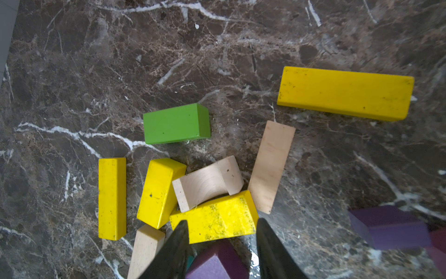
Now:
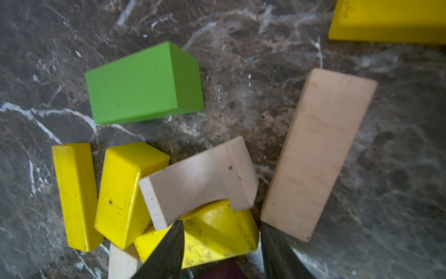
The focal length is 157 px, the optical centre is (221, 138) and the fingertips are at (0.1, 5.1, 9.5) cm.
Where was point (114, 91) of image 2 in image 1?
[161, 126]
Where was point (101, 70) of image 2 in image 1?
[154, 113]
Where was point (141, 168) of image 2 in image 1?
[173, 172]
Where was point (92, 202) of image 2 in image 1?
[123, 201]
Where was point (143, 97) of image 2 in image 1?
[179, 130]
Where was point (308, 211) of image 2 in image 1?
[269, 195]
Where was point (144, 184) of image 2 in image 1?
[176, 183]
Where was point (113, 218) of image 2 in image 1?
[152, 206]
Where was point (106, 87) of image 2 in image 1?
[156, 123]
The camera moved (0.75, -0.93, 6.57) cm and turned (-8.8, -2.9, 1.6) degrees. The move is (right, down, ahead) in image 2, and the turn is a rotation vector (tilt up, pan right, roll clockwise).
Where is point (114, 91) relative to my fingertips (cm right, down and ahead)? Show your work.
Match in image 1: (161, 126)
Lens distortion: small
With the camera's turn undone = (161, 126) rotated by (8.8, 2.9, -1.6) degrees = (168, 103)
Parallax in x = 168 - 114 = 54 px
Pixels from centre = 168 - 221 = -53 px
Depth = (focal length * move right - pixels from centre * move ahead) / parallax = (157 * 0.75 - (-53) * 6.57) / 54 = (117.75 - (-348.21)) / 54 = 465.96 / 54 = 8.6 cm
Right of the camera ~ -5.9 cm
Down from the camera ~ -2.4 cm
From the fingertips = (right, down, depth) - fingertips = (-5.9, -2.4, 8.6) - (0.1, 5.1, 9.5) = (-6.0, -7.5, -0.9) cm
Between the fingers? no
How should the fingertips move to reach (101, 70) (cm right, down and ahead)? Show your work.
Match in image 1: (154, 113)
Lens distortion: small
With the camera's turn undone = (154, 113) rotated by (8.8, 2.9, -1.6) degrees = (160, 90)
Parallax in x = 160 - 101 = 59 px
Pixels from centre = 160 - 221 = -61 px
Depth = (focal length * move right - pixels from centre * move ahead) / parallax = (157 * 0.75 - (-61) * 6.57) / 59 = (117.75 - (-400.77)) / 59 = 518.52 / 59 = 8.8 cm
Right of the camera ~ -6.8 cm
Down from the camera ~ -3.6 cm
From the fingertips = (right, down, depth) - fingertips = (-6.8, -3.6, 8.8) - (0.1, 5.1, 9.5) = (-6.9, -8.7, -0.7) cm
Between the fingers? no
